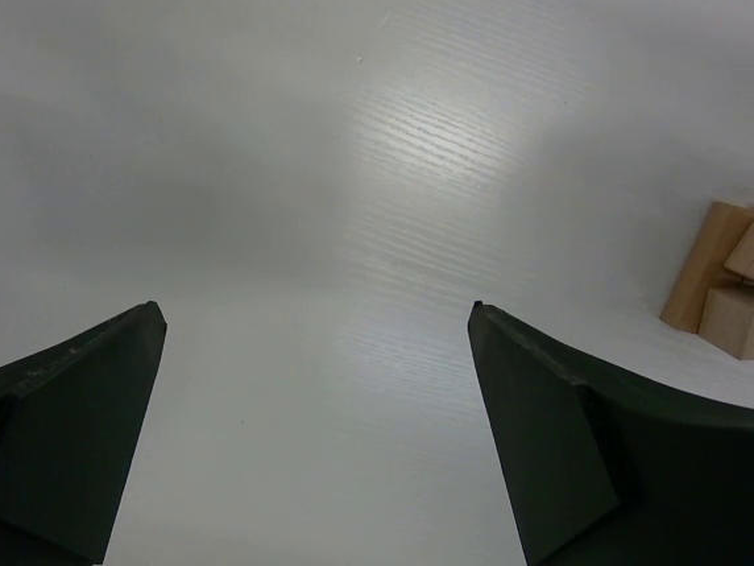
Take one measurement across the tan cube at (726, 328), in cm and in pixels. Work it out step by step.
Real size ~ 3.3 cm
Opposite edges: (726, 289), (726, 351)
Size in the image = 351 - 289 = 62 px
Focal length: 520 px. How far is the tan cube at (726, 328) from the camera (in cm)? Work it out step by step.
Depth = focal length * real size / size in the image = 520 * 3.3 / 62 = 27.7 cm
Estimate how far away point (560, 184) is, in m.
0.28
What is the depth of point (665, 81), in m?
0.26
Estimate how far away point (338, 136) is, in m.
0.26
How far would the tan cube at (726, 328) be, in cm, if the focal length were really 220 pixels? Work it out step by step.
Depth = focal length * real size / size in the image = 220 * 3.3 / 62 = 11.7 cm
